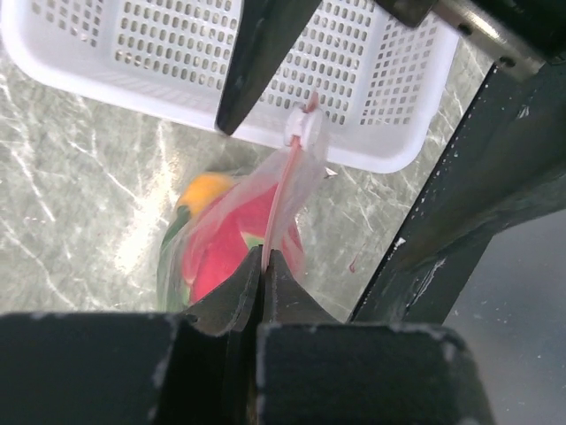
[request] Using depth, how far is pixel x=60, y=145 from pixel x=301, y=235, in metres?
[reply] 0.281 metres.
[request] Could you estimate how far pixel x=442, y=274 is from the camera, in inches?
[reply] 17.9 inches.
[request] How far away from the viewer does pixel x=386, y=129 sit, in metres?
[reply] 0.344 metres.
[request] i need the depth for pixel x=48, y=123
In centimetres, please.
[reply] 35.6 centimetres.
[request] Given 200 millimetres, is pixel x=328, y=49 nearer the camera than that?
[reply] No.
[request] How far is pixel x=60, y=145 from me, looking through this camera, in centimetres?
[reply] 36.1 centimetres.
